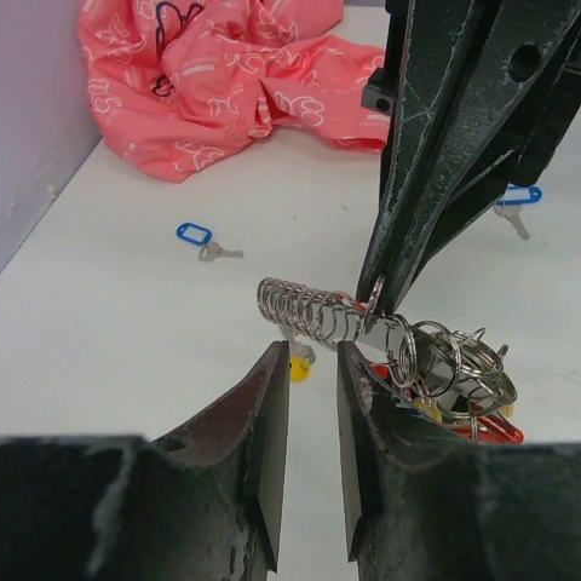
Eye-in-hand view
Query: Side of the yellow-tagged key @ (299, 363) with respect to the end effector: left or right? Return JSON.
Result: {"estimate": "left"}
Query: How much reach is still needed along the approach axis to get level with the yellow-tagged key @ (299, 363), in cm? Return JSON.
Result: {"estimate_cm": 14.1}
